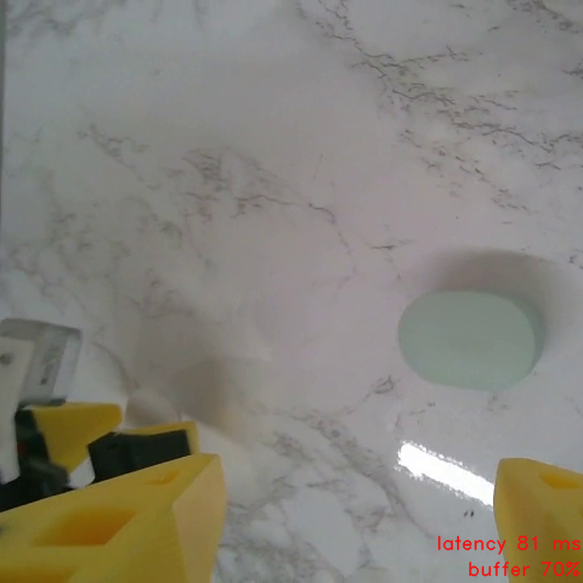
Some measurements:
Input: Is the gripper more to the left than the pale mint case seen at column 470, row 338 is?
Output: yes
